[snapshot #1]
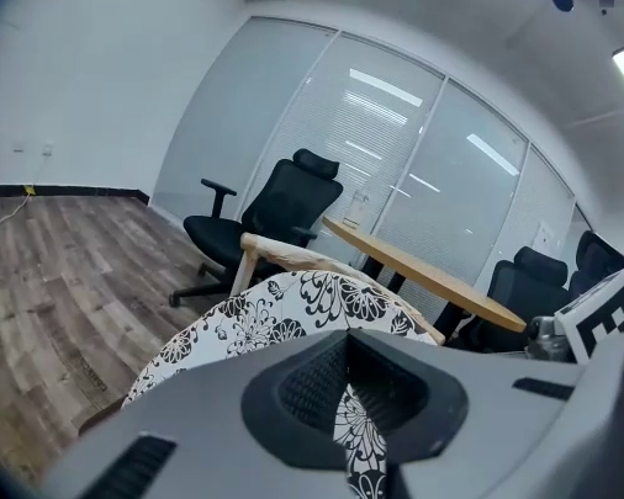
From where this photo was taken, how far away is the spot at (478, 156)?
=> Approximately 1024 mm
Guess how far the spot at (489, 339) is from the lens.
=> Approximately 694 mm
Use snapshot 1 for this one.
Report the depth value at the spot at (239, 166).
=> Approximately 1408 mm
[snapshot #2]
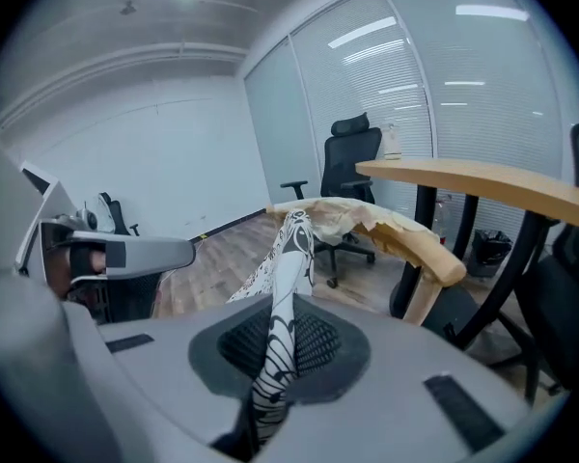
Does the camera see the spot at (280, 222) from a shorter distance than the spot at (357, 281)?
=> Yes
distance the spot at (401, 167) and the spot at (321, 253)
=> Approximately 1059 mm
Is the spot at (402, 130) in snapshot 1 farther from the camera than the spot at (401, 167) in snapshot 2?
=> Yes
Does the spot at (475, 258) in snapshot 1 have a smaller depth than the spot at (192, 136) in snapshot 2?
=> Yes
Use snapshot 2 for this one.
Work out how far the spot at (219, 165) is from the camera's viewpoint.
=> Approximately 1855 mm
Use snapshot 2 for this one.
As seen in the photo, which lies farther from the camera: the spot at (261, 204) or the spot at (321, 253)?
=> The spot at (261, 204)
